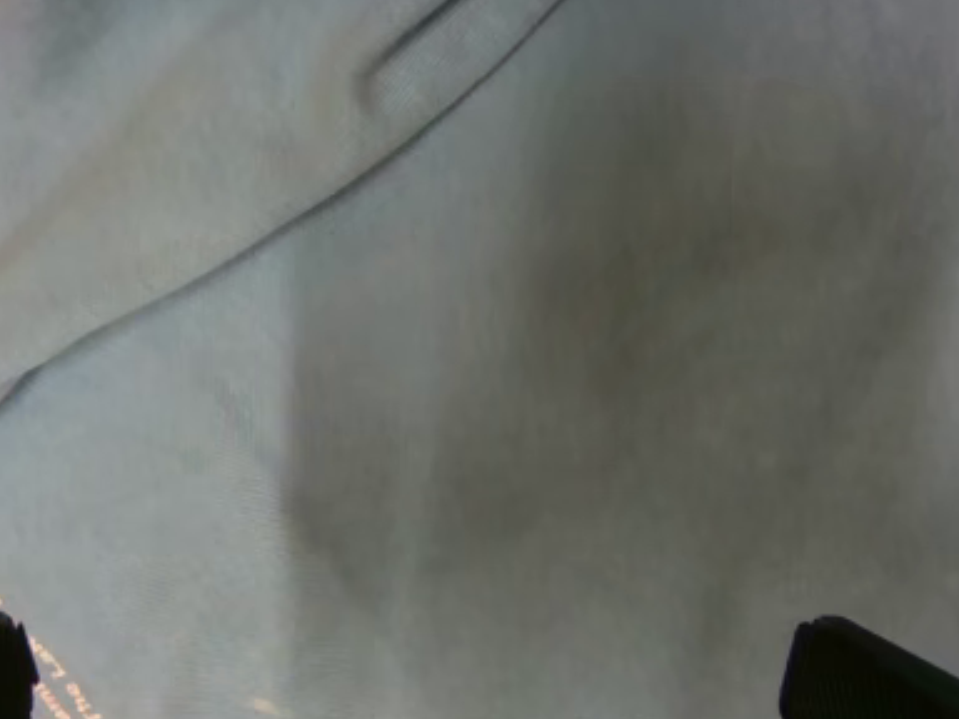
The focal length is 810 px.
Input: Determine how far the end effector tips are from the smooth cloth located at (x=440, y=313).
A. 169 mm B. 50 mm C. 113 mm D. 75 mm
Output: D.
